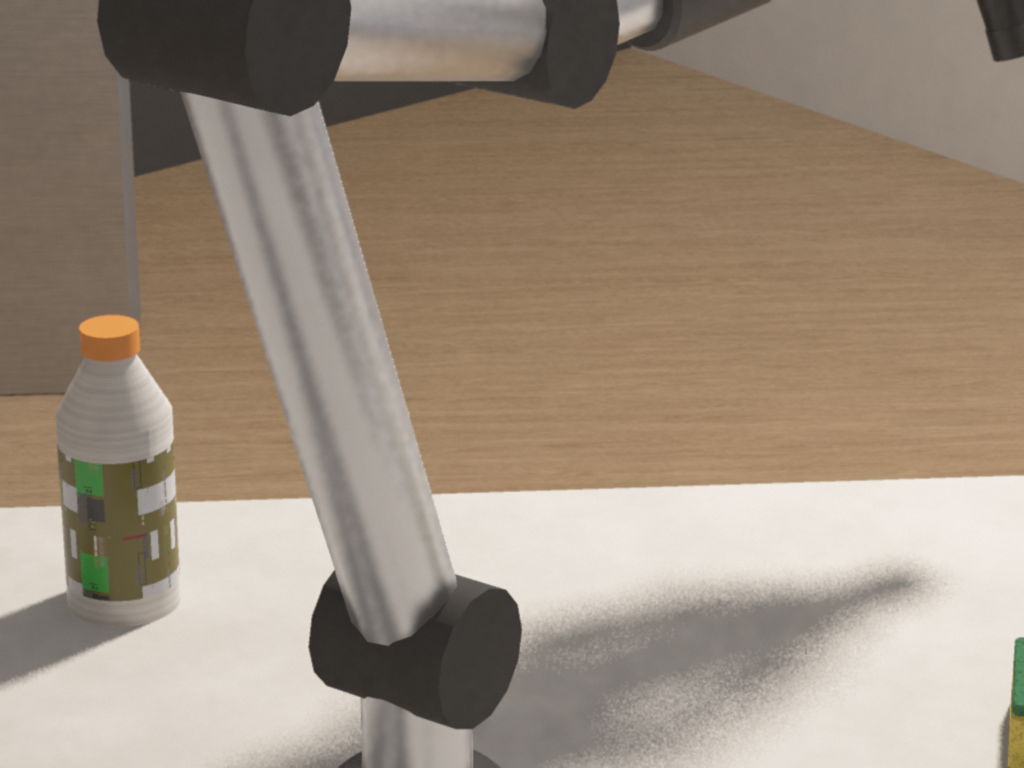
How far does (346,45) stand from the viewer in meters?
1.21

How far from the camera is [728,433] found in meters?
3.83

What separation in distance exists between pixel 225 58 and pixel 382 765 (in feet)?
1.27

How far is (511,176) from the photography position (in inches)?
183.49

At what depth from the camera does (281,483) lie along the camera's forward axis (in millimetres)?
3697

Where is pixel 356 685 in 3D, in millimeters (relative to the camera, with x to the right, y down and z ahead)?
(-69, 133, 1407)

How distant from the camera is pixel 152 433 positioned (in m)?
1.63

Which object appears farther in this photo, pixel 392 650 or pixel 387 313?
pixel 387 313

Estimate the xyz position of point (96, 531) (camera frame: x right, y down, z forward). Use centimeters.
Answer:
(-21.3, 7.6, 164.0)

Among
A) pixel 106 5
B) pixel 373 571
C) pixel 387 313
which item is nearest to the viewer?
pixel 106 5

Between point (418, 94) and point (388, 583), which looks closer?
point (388, 583)

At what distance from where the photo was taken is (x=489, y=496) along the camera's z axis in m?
1.80

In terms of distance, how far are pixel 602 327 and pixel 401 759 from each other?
2.73 m

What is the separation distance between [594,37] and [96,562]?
1.250 feet

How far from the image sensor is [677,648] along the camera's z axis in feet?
5.38

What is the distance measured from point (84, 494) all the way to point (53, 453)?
2.17 metres

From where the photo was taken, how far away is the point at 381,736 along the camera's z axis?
4.644 ft
